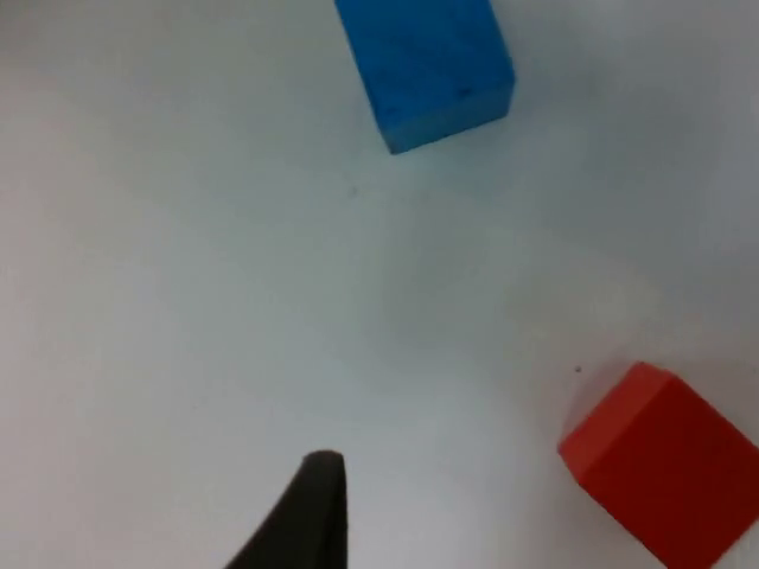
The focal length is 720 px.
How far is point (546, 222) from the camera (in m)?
0.285
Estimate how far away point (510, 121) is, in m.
0.288
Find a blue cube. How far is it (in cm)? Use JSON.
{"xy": [427, 65], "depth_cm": 24.5}
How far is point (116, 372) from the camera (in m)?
0.303
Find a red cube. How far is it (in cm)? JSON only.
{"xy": [664, 468], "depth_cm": 23.0}
